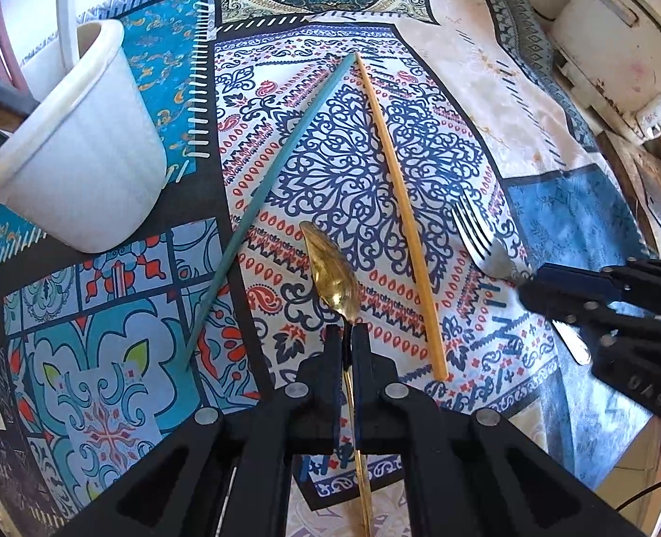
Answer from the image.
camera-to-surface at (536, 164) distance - 183 millimetres
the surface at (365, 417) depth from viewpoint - 74 millimetres
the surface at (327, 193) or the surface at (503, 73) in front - the surface at (327, 193)
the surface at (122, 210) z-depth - 114 millimetres
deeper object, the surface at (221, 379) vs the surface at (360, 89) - the surface at (360, 89)
